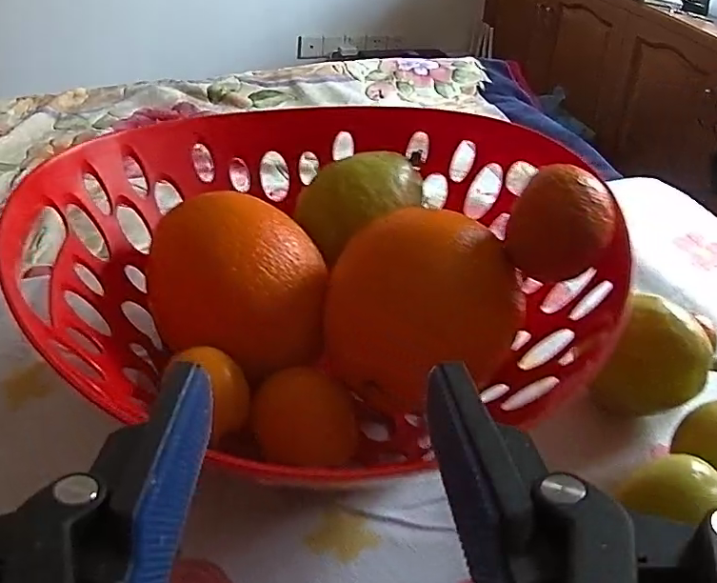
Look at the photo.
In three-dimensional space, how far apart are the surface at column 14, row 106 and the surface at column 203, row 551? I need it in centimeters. Best guess: 117 cm.
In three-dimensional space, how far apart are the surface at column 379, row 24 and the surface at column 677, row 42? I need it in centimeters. Best guess: 112 cm.
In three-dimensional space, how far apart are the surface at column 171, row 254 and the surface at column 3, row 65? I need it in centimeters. Best guess: 193 cm.
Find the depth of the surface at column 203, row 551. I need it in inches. Somewhere near 8 in.
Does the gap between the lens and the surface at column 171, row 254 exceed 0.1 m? yep
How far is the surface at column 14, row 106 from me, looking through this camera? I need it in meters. Maybe 1.04 m.
